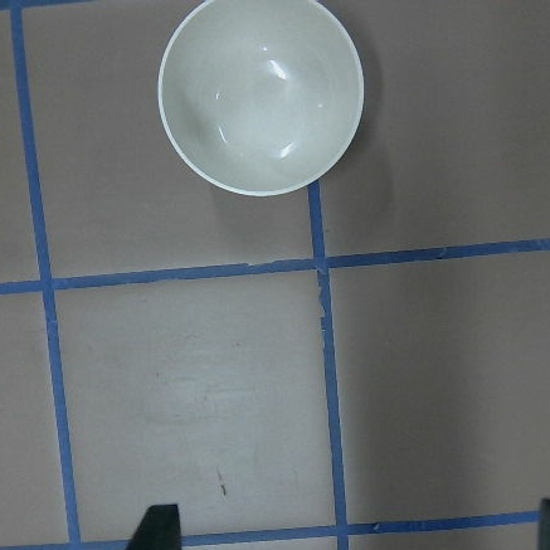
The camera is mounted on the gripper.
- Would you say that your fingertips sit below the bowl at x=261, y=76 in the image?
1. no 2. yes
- 2. yes
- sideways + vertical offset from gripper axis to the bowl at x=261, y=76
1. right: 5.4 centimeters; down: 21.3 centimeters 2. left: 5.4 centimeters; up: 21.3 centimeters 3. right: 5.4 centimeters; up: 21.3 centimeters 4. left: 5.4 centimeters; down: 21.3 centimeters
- 2. left: 5.4 centimeters; up: 21.3 centimeters
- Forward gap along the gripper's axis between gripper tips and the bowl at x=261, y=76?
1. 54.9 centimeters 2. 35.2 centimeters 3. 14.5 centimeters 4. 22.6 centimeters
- 2. 35.2 centimeters
